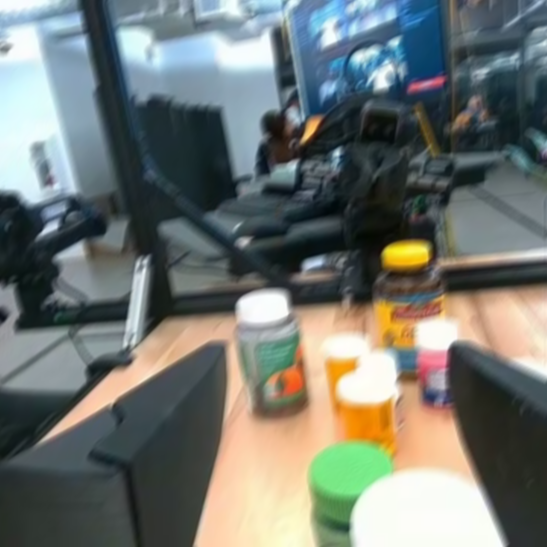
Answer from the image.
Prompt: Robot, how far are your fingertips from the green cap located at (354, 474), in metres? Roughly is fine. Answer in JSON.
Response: {"value_m": 0.16}

